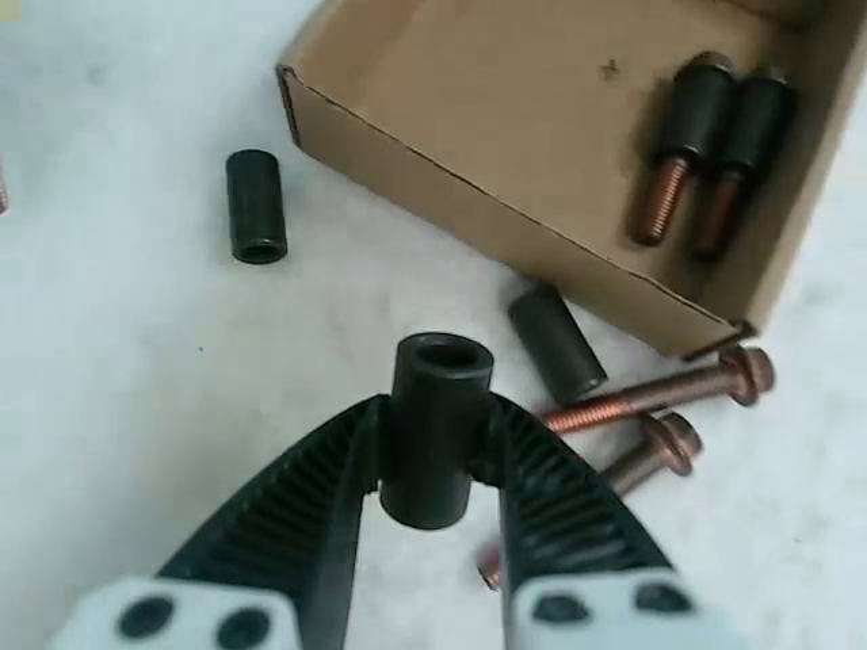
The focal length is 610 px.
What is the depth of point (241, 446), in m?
0.193
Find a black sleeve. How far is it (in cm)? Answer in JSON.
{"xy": [436, 408], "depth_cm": 11.4}
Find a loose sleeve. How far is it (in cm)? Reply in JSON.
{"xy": [255, 203], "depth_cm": 20.5}
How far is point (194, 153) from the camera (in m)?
0.227
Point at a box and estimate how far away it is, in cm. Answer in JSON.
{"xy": [447, 178], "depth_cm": 18.0}
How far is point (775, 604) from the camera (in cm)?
18.7
